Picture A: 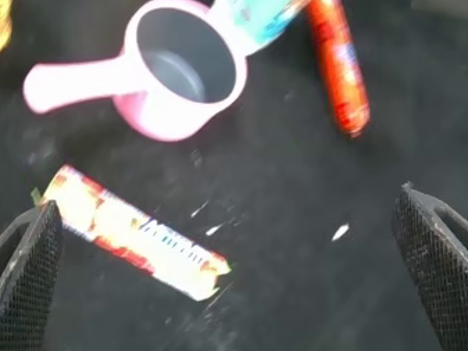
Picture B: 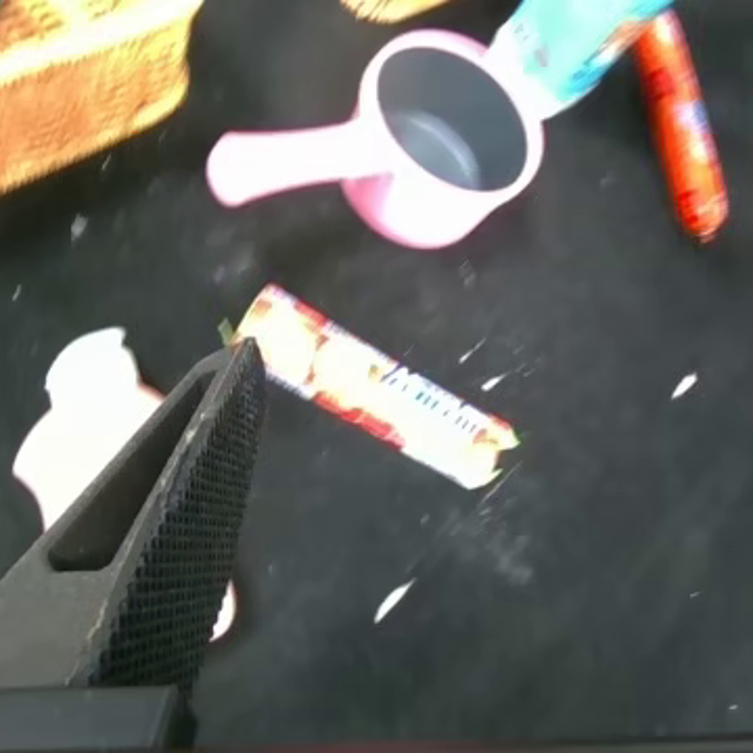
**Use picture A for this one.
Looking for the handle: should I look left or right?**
left

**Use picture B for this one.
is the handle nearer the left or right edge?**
left

